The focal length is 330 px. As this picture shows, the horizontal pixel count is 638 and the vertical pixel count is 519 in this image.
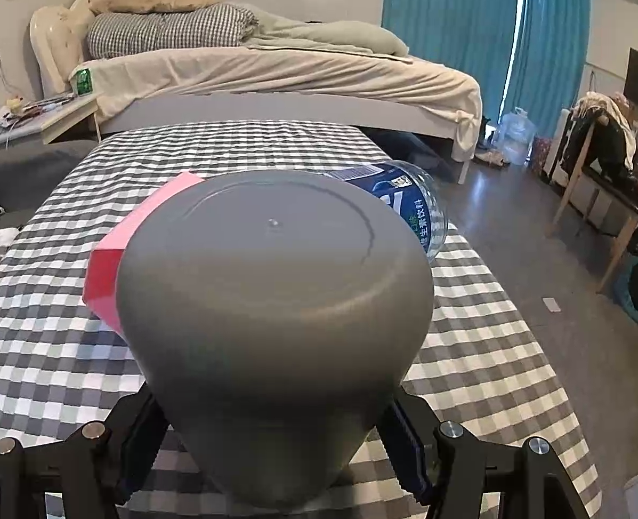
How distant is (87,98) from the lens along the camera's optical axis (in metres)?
0.923

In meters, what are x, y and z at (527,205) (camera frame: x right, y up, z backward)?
(1.292, 0.344, -1.705)

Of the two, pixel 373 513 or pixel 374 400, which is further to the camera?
pixel 373 513

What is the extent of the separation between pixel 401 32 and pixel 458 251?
3.063 meters

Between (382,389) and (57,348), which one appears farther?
(57,348)

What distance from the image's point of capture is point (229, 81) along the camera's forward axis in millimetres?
1198

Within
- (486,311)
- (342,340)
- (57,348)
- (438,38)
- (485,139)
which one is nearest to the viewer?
(342,340)

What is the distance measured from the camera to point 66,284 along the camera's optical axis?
167mm

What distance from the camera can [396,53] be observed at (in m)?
1.733

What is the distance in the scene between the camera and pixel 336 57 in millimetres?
1223

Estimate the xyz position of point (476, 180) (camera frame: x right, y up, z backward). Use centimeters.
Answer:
(97.7, 49.1, -181.8)

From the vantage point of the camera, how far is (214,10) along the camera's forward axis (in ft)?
3.988

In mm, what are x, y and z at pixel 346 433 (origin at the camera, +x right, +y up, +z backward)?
(7, -39, -67)

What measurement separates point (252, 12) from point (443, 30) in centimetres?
205.4

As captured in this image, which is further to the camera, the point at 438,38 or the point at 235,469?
the point at 438,38

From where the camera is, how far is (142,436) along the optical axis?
7.0 cm

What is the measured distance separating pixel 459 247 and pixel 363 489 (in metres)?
0.201

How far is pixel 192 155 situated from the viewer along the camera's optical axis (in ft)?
1.117

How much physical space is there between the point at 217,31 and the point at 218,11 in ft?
0.587

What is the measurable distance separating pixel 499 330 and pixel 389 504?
13.1cm

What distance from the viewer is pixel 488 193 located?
1.688 metres

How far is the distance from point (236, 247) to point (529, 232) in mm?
1748

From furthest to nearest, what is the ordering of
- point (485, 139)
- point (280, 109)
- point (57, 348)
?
1. point (485, 139)
2. point (280, 109)
3. point (57, 348)
